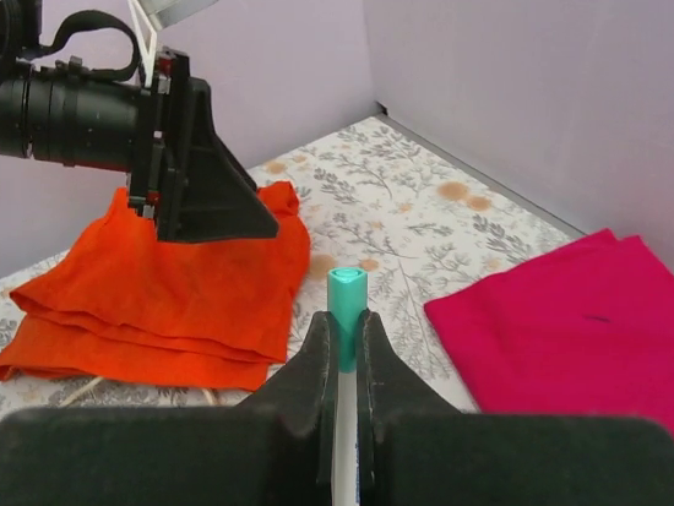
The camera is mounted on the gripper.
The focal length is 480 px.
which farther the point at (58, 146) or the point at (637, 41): point at (637, 41)
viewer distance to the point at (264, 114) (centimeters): 72.7
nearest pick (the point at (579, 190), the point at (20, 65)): point at (20, 65)
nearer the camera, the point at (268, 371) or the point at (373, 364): point at (373, 364)
